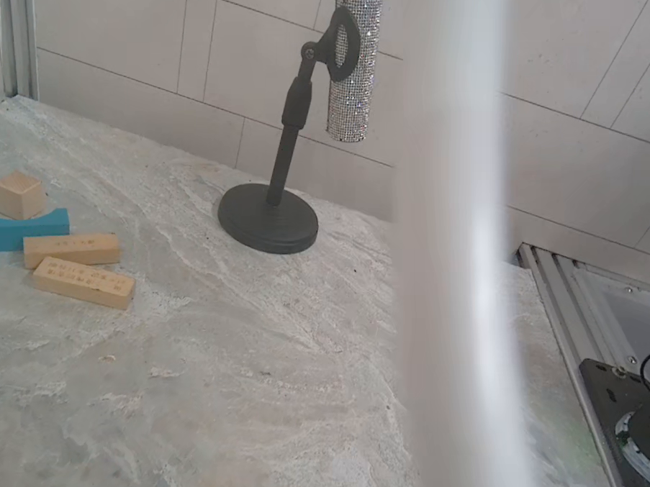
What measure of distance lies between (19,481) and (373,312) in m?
0.313

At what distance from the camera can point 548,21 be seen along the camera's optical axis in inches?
22.41

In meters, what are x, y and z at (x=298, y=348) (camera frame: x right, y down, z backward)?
(-0.024, 0.084, -0.406)

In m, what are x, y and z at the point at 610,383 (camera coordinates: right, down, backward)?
(0.272, 0.128, -0.481)

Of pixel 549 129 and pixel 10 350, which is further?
pixel 549 129

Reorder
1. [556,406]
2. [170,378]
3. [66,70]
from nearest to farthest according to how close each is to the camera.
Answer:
[170,378] → [556,406] → [66,70]

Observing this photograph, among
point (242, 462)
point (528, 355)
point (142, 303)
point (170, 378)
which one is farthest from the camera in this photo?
point (528, 355)

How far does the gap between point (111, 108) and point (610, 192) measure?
26.67 inches

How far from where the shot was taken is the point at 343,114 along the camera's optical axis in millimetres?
456

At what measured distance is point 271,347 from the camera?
39.6 centimetres

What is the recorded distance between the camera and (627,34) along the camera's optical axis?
0.567 m

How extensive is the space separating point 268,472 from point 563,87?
0.532 metres

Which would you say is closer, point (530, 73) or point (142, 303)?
point (142, 303)

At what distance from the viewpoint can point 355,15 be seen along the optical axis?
1.357 feet

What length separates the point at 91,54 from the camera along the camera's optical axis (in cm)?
63.3

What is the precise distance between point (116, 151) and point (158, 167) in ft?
0.175

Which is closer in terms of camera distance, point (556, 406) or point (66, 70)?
point (556, 406)

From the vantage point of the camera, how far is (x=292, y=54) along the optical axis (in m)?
0.611

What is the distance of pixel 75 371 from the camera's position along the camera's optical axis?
0.322m

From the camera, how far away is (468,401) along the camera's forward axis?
0.071 metres

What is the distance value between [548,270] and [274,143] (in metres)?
0.393

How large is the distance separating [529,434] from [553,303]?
21.6 cm

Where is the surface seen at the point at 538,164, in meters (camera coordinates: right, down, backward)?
(0.273, -0.093, -0.649)
